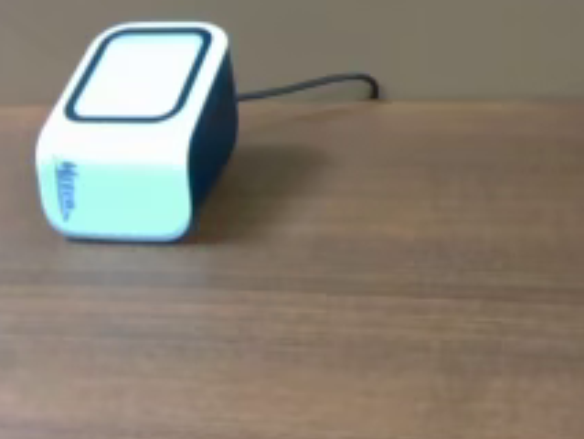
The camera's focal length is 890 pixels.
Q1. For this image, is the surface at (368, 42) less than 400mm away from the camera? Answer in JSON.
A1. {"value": false}

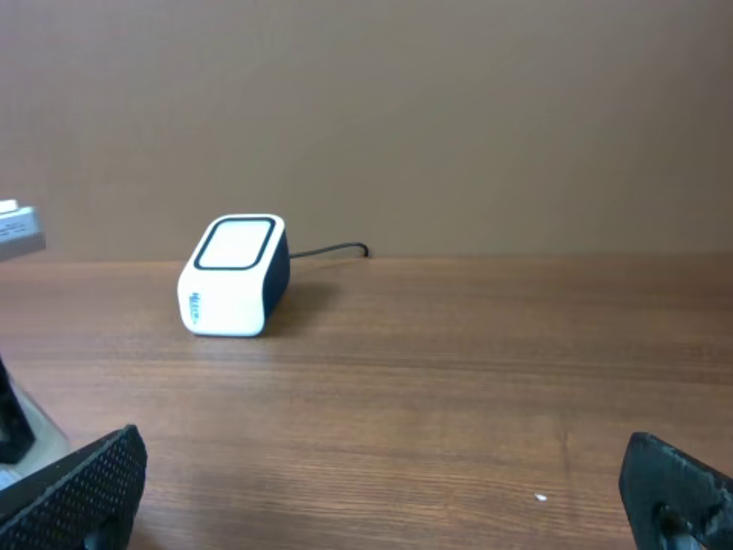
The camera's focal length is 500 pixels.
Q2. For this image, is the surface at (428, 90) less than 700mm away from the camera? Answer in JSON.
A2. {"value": true}

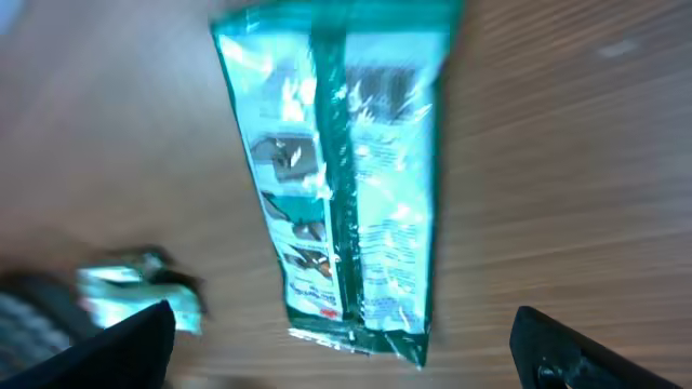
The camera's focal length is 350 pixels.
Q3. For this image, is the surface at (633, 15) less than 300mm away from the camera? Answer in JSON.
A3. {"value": true}

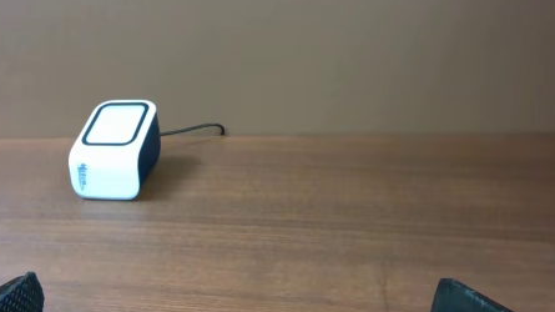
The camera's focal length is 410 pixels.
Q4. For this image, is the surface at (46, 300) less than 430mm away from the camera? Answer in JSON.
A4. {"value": true}

